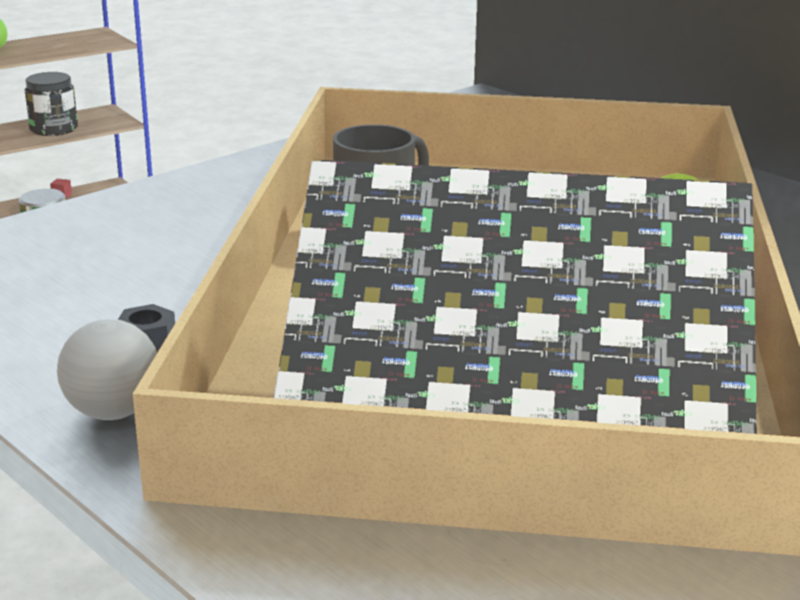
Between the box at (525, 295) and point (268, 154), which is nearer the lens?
The box at (525, 295)
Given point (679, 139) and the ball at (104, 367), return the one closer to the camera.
The ball at (104, 367)
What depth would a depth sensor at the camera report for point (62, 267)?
~3.5 ft
